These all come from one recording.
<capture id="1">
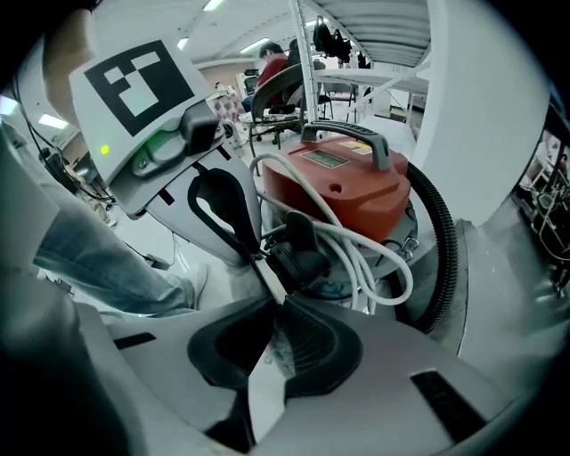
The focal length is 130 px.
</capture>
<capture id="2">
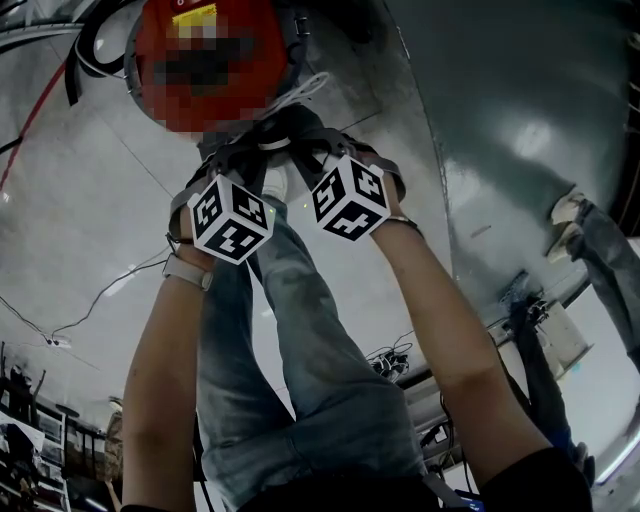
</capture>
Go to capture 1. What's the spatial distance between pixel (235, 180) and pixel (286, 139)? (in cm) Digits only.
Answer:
157.5
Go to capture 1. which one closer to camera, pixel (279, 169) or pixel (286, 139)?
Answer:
pixel (279, 169)
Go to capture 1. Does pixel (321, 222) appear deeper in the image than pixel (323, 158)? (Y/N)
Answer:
N
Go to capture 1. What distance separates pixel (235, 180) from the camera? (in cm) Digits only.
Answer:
12.5
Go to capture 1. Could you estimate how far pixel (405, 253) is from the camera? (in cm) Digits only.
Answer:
16.9
